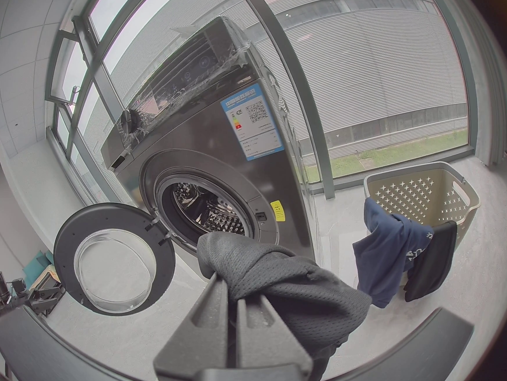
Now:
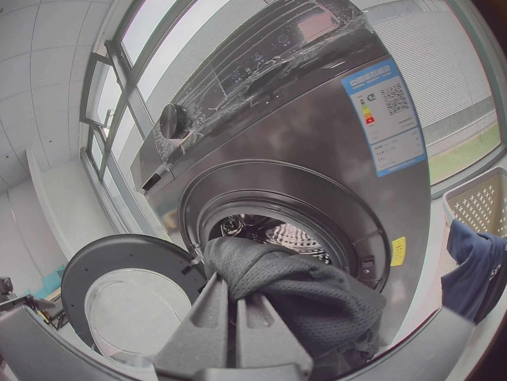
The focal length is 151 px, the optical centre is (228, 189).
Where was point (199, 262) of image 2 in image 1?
[158, 221]
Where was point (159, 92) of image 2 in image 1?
[125, 68]
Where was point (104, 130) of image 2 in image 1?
[70, 107]
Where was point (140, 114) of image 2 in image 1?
[105, 89]
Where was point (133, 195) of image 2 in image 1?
[101, 169]
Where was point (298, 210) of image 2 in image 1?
[211, 180]
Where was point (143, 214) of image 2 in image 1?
[113, 190]
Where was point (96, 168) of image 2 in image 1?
[63, 146]
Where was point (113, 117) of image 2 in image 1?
[79, 93]
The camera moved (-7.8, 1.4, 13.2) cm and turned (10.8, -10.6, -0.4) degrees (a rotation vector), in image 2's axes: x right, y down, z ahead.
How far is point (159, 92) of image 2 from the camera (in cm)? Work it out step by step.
Same point in image 1: (125, 68)
Lens distortion: too large to triangulate
Depth by eye ≈ 121.9 cm
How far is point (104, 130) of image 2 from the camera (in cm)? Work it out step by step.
Same point in image 1: (70, 107)
Lens distortion: too large to triangulate
Depth by eye ≈ 219.8 cm
